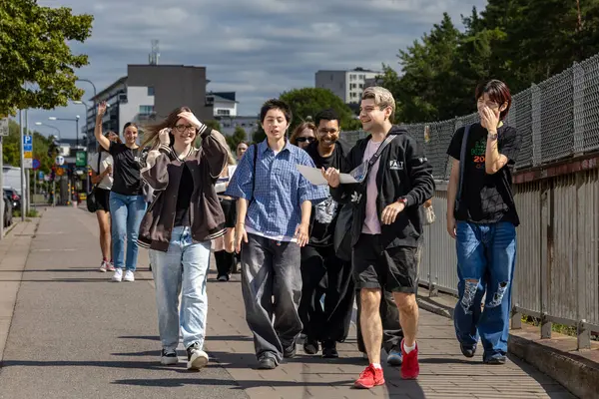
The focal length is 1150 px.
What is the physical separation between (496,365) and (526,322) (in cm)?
181

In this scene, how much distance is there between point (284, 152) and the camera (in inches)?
323

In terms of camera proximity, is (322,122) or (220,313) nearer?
(322,122)

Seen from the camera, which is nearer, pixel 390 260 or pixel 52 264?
pixel 390 260

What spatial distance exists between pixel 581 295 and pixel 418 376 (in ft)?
3.92

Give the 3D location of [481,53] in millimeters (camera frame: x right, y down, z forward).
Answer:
(10709, -8597, 67875)

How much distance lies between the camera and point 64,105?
25.8 meters

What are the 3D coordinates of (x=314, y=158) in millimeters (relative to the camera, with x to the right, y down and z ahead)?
(118, -317, 8836)

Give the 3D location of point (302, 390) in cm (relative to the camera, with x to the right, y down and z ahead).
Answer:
(2, 118, 712)

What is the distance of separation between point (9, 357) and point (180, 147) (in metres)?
2.00

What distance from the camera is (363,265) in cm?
736

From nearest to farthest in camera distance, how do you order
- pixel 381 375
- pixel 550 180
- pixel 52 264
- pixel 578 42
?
pixel 381 375 < pixel 550 180 < pixel 52 264 < pixel 578 42

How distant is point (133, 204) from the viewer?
14.8 metres

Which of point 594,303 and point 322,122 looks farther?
point 322,122

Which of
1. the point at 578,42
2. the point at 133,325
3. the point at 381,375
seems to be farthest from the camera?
the point at 578,42

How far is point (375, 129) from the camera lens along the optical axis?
24.4ft

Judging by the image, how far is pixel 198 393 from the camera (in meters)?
7.00

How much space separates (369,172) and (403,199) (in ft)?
1.12

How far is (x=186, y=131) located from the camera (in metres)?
8.20

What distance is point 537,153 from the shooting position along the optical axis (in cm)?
903

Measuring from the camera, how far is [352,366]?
8.12 meters

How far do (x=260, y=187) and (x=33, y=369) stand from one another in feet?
6.57

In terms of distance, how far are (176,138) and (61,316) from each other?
11.0 ft
